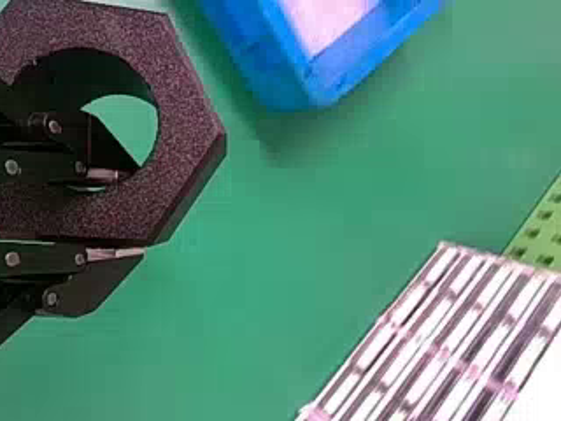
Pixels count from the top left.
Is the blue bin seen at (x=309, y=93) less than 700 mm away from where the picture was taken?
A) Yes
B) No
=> A
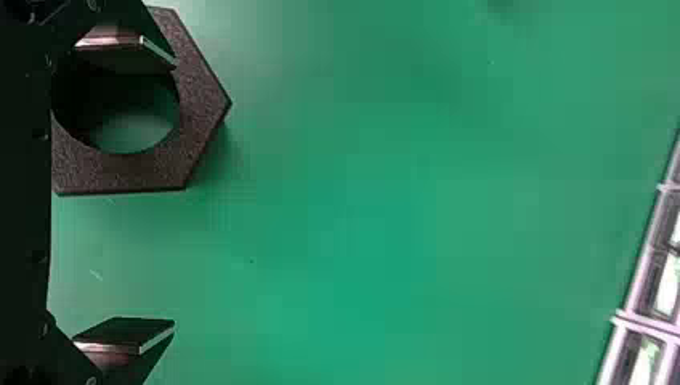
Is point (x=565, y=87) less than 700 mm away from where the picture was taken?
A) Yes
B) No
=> A
